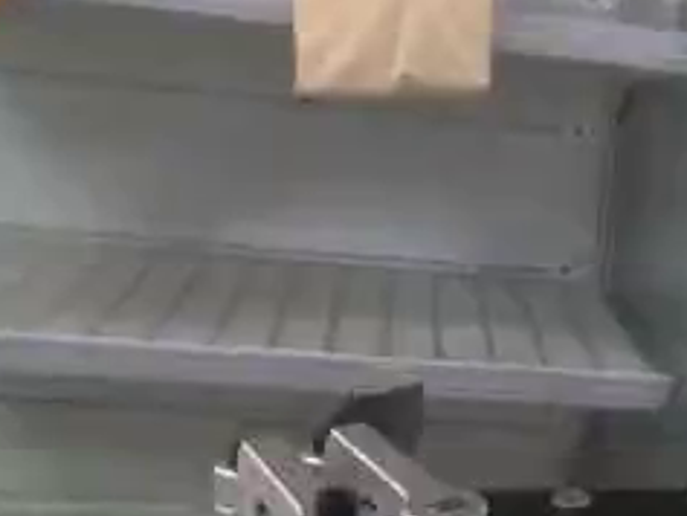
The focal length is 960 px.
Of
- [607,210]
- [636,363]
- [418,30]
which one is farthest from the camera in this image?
[607,210]

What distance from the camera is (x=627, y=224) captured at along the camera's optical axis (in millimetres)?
1215

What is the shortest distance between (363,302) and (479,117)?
0.32m

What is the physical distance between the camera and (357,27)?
0.93 metres

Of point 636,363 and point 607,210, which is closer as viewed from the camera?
point 636,363

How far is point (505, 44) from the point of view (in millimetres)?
947

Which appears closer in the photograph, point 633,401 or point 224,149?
point 633,401

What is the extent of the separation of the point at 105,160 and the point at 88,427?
35.2cm

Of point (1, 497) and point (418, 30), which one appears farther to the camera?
point (1, 497)

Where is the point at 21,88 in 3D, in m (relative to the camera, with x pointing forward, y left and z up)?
(1.332, 0.401, 0.221)

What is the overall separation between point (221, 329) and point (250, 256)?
30.5 cm

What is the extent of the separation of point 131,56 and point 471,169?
468mm

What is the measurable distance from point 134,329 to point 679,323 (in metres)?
0.56

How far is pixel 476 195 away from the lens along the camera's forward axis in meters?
1.34

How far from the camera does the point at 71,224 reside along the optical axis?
4.472 feet

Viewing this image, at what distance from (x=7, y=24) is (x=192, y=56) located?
227 millimetres

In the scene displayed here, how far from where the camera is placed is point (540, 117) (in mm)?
1312

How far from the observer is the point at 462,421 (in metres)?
1.36

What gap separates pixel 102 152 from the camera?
1.34 meters

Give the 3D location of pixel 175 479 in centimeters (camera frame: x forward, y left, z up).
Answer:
(139.8, 21.3, -29.4)

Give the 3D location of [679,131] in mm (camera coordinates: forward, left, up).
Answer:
(1031, -378, 141)

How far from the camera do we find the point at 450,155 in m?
1.33

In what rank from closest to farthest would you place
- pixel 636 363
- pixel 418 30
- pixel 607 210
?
pixel 418 30, pixel 636 363, pixel 607 210
